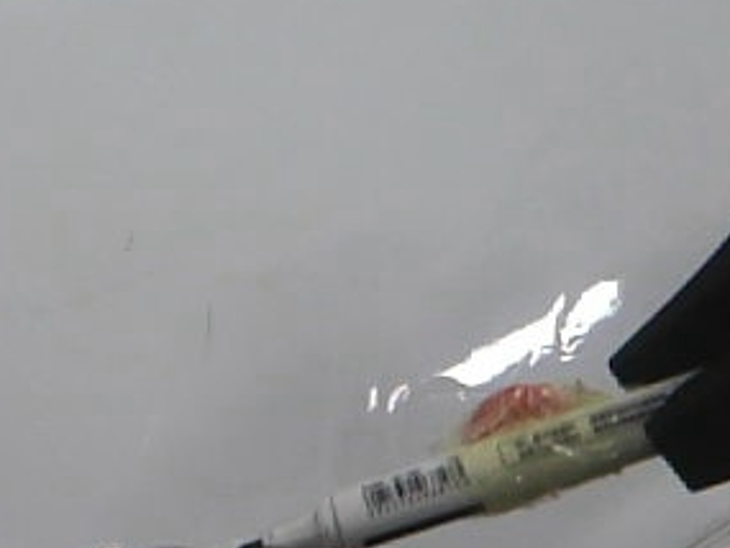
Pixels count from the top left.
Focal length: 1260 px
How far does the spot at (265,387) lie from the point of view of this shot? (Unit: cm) Somewhere near 37.6 centimetres.
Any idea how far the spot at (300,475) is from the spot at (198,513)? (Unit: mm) Close to 35 millimetres.
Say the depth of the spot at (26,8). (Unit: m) That's 0.379 metres.
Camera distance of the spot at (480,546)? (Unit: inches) Roughly 15.5 inches from the viewpoint.
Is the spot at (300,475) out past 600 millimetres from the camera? Nope.
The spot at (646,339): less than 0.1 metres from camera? Nope.
